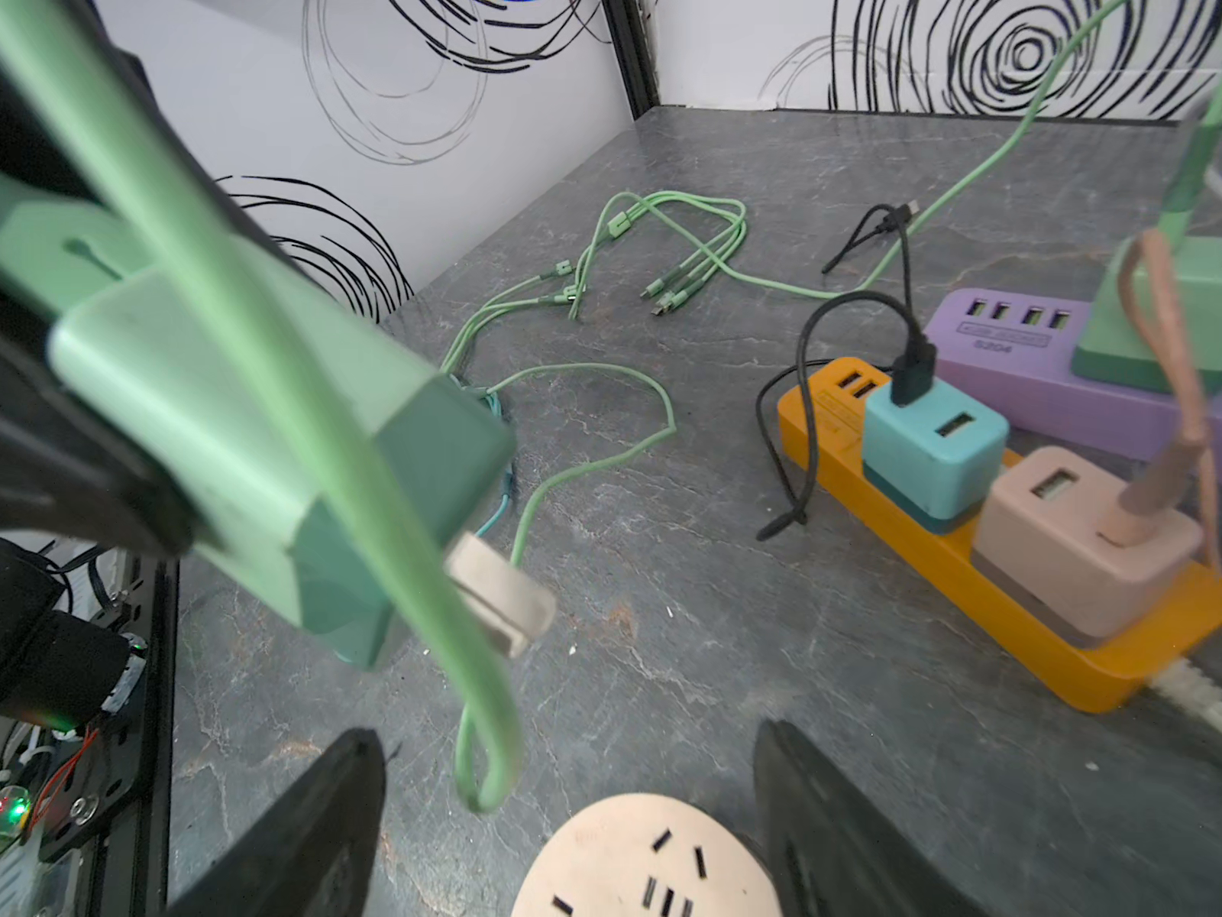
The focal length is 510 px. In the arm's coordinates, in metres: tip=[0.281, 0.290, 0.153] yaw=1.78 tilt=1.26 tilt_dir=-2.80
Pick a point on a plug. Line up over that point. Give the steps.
Plug: pixel (248, 455)
Spot straight below the gripper: (561, 747)
Error right in the image ~ -0.004 m
Error up in the image ~ 0.006 m
Image right, in the arm's axes = (cos(yaw), sin(yaw)) = (cos(1.78), sin(1.78)) = (-0.208, 0.978)
Image up, in the arm's axes = (-sin(yaw), cos(yaw)) = (-0.978, -0.208)
Move = error right * image right + error up * image up = -0.004 * (-0.208, 0.978) + 0.006 * (-0.978, -0.208) = (-0.005, -0.005) m
Goal = tip + move = (0.281, 0.290) + (-0.005, -0.005) = (0.276, 0.285) m
Length of the move = sqrt((-0.005)**2 + (-0.005)**2) = 0.007 m
Lined up already (within 0.02 m)? 0.007 < 0.02, so yes
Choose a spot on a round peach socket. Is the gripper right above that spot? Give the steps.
Round peach socket: pixel (643, 861)
Spot straight below the gripper: (561, 747)
Error right in the image ~ -0.018 m, after correcting for the viewing angle (in raw pixels, the point is right of the landing spot)
Error up in the image ~ -0.002 m
Image right, in the arm's axes = (cos(yaw), sin(yaw)) = (cos(1.78), sin(1.78)) = (-0.208, 0.978)
Image up, in the arm's axes = (-sin(yaw), cos(yaw)) = (-0.978, -0.208)
Move = error right * image right + error up * image up = -0.018 * (-0.208, 0.978) + (-0.002) * (-0.978, -0.208) = (0.006, -0.017) m
Goal = tip + move = (0.281, 0.290) + (0.006, -0.017) = (0.287, 0.273) m
Length of the move = sqrt(0.006**2 + (-0.017)**2) = 0.018 m
Lined up (within 0.02 m)? 0.018 < 0.02, so yes
